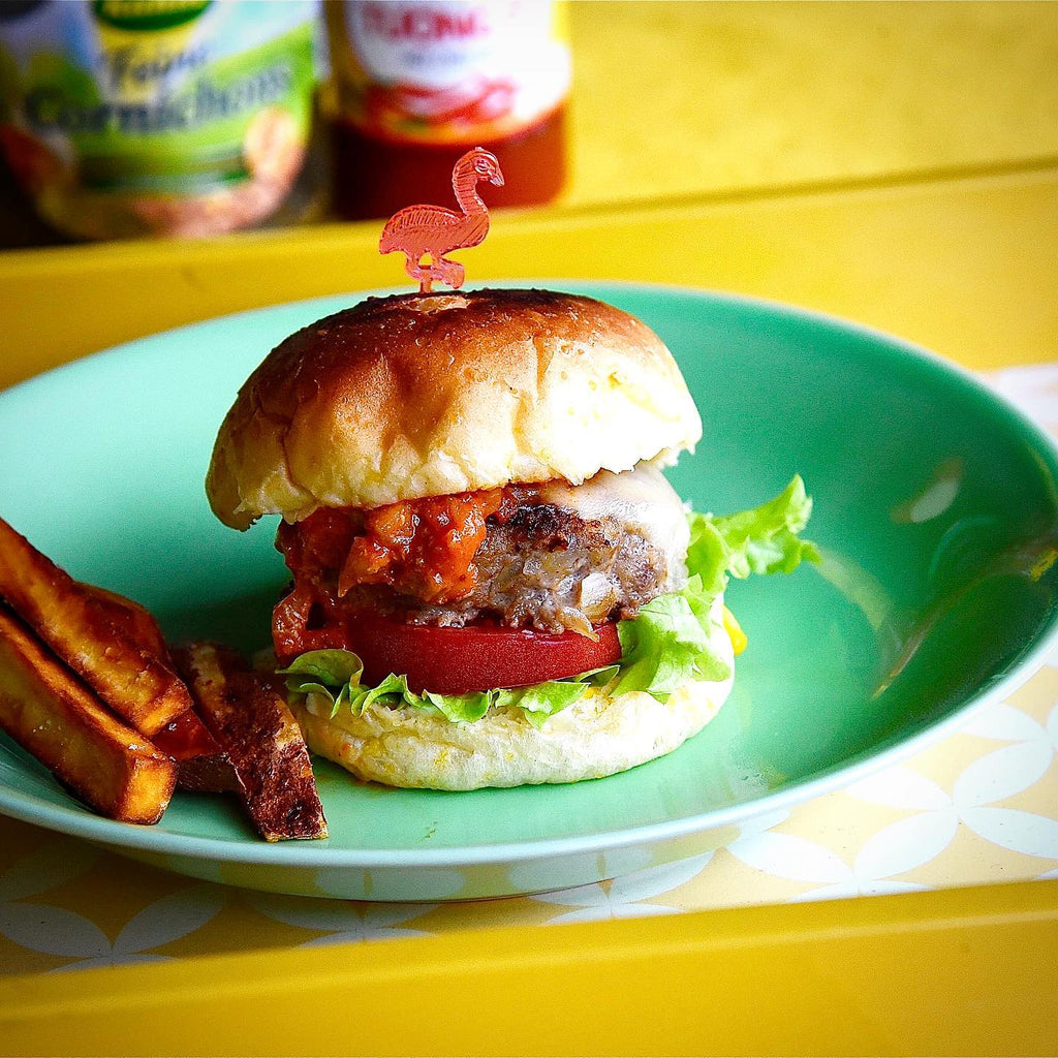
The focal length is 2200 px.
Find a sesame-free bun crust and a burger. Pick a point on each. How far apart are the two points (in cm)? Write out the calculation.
Sesame-free bun crust: pixel (447, 404), depth: about 41.1 cm
Burger: pixel (490, 539), depth: about 42.9 cm
Difference across the image: about 2.6 cm
Depth difference = 42.9 - 41.1 = 1.8 cm
Straight-line distance = sqrt(difference across the image^2 + depth difference^2) = sqrt(2.6^2 + 1.8^2) = 3.2 cm
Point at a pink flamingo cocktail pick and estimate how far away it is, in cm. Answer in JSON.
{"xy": [443, 224], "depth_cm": 43.7}
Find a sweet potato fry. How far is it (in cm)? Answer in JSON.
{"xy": [255, 741], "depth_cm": 40.8}
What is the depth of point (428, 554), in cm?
42.3
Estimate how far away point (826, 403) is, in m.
0.533
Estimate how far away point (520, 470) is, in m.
0.415
